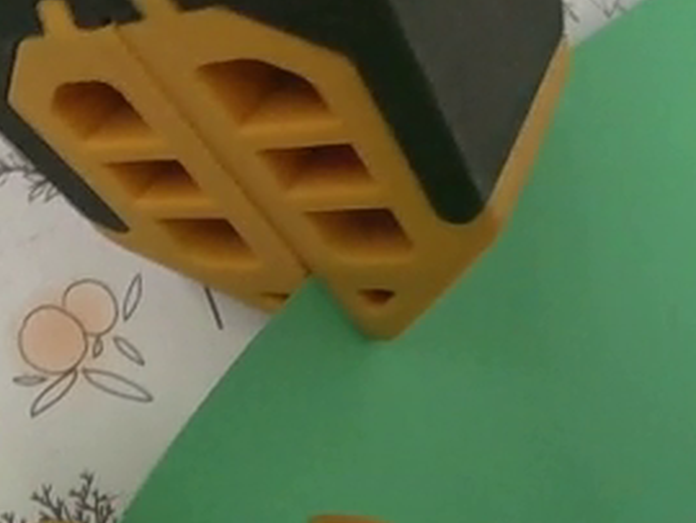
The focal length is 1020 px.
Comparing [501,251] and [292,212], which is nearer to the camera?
[292,212]

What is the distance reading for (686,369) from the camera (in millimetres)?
170

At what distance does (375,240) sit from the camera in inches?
4.39

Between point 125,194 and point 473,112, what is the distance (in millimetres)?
41

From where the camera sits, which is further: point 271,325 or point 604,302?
point 604,302

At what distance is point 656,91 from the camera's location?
0.612ft

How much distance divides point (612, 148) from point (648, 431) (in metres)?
0.05

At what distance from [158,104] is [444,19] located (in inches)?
1.10

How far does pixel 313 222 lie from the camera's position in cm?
10.9

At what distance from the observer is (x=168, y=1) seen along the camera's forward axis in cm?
8.3

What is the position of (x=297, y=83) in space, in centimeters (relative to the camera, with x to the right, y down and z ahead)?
(-0.5, -1.7, 9.7)

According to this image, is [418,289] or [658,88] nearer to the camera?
[418,289]

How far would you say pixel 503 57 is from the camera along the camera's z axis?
102 millimetres

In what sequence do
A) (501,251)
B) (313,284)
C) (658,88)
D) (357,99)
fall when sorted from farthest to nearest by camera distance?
(658,88), (501,251), (313,284), (357,99)

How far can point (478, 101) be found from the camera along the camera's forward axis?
96 millimetres

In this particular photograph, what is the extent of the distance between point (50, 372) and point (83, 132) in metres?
0.05

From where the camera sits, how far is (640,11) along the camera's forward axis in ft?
0.63

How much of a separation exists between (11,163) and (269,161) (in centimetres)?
6.6

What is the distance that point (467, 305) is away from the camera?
157 millimetres

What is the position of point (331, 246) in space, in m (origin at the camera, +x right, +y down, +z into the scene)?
(-0.002, -0.002, 0.112)

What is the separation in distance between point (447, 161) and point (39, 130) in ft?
0.14

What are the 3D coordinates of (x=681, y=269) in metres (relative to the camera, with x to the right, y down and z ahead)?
(0.054, 0.001, 0.176)

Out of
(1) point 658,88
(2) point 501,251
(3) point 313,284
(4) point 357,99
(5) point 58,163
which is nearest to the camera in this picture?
(4) point 357,99
